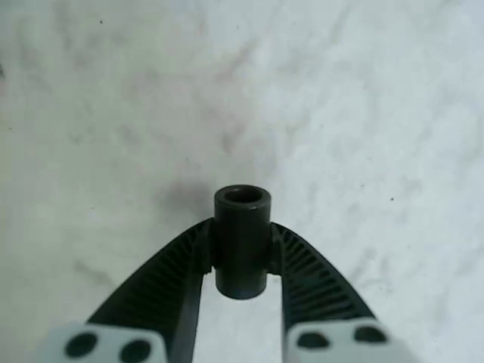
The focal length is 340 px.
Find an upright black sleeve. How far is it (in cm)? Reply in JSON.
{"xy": [243, 223], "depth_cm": 11.3}
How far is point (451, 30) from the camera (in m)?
0.145
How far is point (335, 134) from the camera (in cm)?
14.4
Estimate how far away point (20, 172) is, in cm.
13.3
